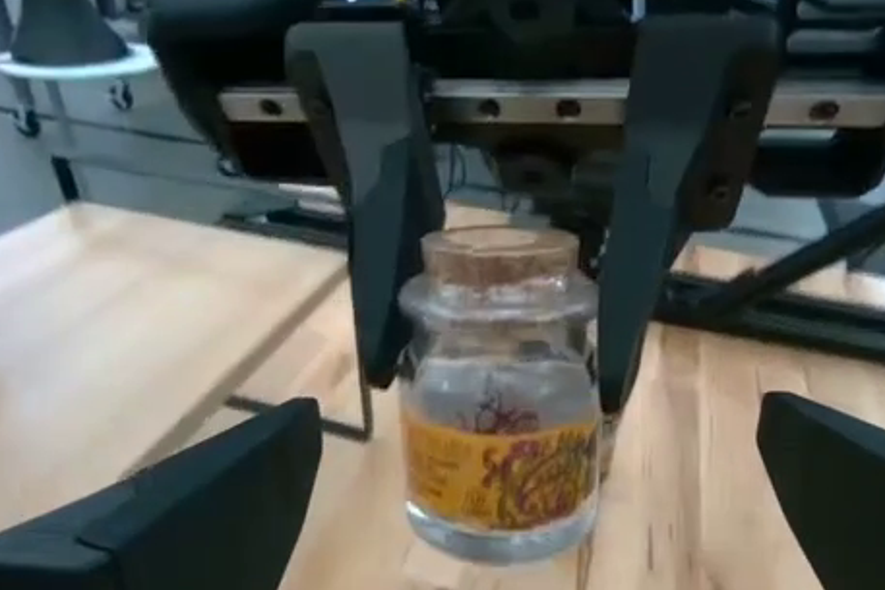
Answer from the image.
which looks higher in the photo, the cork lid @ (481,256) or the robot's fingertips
In the photo, the cork lid @ (481,256) appears higher than the robot's fingertips.
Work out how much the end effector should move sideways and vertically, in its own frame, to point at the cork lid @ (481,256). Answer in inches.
Move the gripper 0.5 inches to the left and 1.1 inches up.
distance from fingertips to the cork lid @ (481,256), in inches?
Close to 1.2 inches.
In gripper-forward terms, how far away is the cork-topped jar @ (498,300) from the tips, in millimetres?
6 millimetres from the fingertips.
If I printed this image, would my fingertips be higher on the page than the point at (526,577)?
Yes.
